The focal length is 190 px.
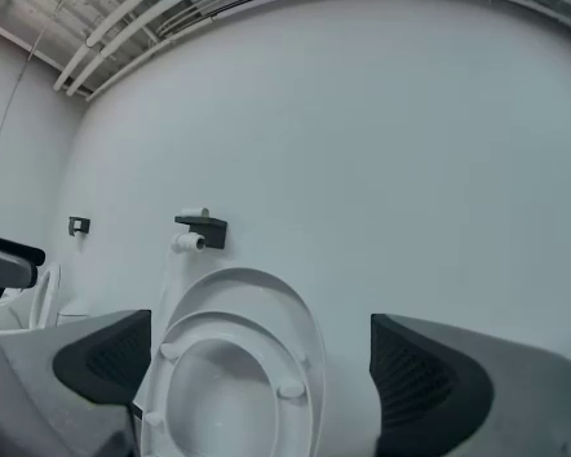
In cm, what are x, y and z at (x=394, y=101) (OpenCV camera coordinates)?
(39.1, -43.4, 57.4)

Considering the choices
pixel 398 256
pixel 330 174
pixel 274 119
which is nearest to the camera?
pixel 398 256

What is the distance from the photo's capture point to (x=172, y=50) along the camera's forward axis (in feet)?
3.302

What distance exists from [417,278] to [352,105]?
58.9cm

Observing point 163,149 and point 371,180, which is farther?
point 163,149

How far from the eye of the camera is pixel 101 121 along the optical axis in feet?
3.672

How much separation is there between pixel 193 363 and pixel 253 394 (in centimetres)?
13.9

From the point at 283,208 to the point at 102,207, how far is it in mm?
1129

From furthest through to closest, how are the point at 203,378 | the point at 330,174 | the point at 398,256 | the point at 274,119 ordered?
the point at 274,119
the point at 330,174
the point at 398,256
the point at 203,378

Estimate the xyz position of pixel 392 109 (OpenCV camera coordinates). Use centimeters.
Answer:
(37.3, -40.0, 57.3)

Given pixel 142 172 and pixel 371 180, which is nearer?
pixel 371 180

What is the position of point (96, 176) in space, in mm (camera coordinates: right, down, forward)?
(-1313, -367, 973)

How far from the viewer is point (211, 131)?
0.743 meters

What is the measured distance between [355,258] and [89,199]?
1.613 metres

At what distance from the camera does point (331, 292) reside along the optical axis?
1.767 feet

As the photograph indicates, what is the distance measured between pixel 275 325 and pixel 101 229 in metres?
1.178

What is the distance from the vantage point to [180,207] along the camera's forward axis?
716 mm

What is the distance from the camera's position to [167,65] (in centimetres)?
97.5

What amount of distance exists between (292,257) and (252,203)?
0.223 metres

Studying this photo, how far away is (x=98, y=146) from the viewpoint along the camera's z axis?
3.420 ft

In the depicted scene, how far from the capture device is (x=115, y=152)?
938mm

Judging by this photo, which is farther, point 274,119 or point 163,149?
point 163,149

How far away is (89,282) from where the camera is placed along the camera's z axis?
83.2 cm
